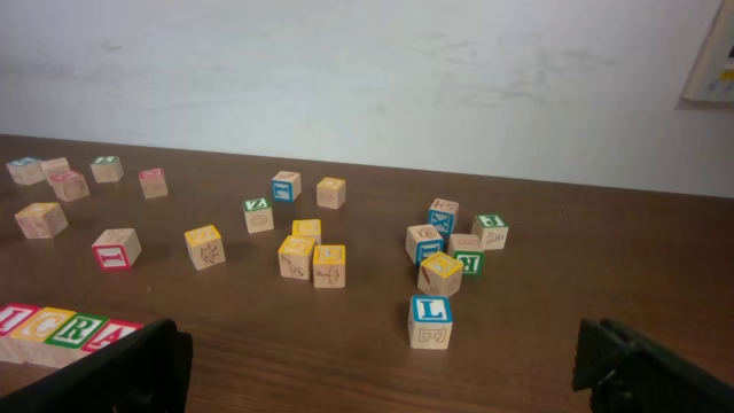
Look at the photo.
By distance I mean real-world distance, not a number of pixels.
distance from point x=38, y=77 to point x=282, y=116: 0.465 metres.
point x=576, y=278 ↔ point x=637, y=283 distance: 0.061 metres.
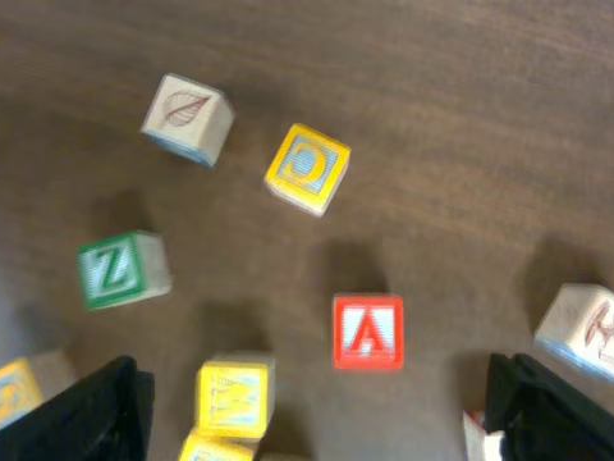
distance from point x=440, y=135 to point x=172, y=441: 0.218 metres.
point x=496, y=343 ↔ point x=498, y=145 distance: 0.105 metres.
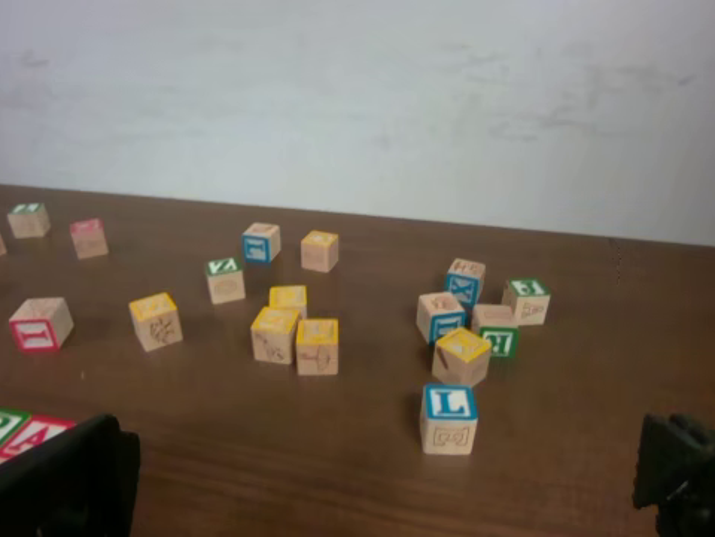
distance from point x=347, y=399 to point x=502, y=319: 0.138 metres.
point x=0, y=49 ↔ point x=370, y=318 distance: 0.606 metres.
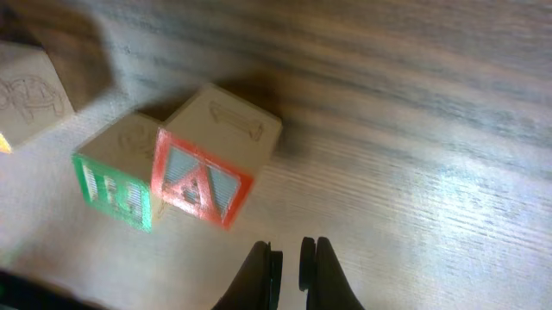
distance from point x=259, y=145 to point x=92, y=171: 0.061 metres.
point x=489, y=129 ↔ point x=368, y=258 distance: 0.080 metres.
